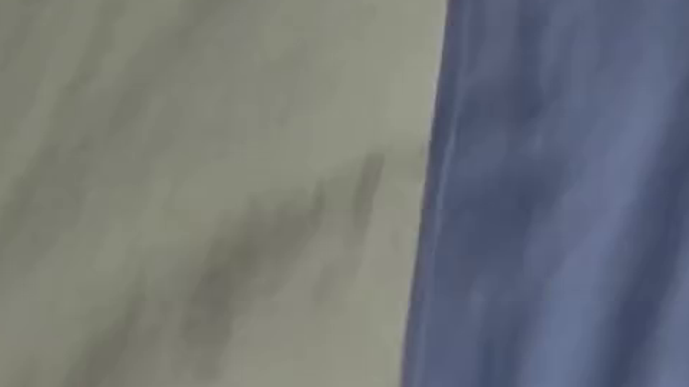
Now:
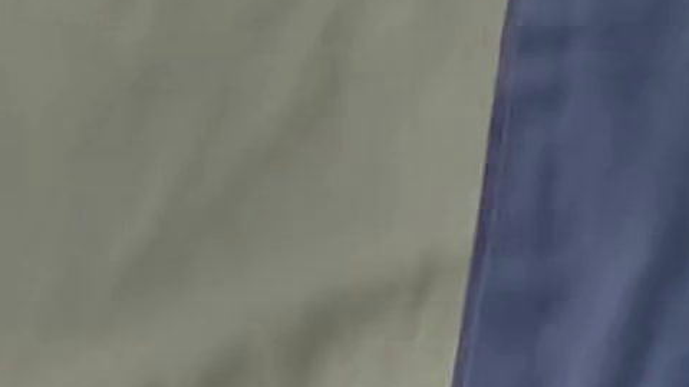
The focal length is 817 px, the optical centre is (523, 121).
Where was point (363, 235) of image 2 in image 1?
[290, 125]
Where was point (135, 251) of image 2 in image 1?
[17, 180]
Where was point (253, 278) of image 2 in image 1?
[153, 197]
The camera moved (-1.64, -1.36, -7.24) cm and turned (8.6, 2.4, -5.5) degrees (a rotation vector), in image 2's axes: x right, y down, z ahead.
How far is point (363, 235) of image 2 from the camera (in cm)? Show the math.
Match in image 1: (290, 125)
Lens distortion: small
Without the rotation = (290, 125) rotated by (-8.6, -2.4, 5.5) degrees = (245, 225)
Disparity in x = 245 − 363 = -118 px
Pixels from centre = 245 − 523 = -278 px
Depth = (focal length × move right − pixels from centre × move ahead) / disparity = (817 × (-1.64) − (-278) × (-7.24)) / (-118) = (-1339.88 − 2012.72) / (-118) = -3352.6 / (-118) = 28.4 cm
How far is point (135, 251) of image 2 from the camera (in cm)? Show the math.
Match in image 1: (17, 180)
Lens distortion: too large to triangulate
Depth ≈ 26.2 cm
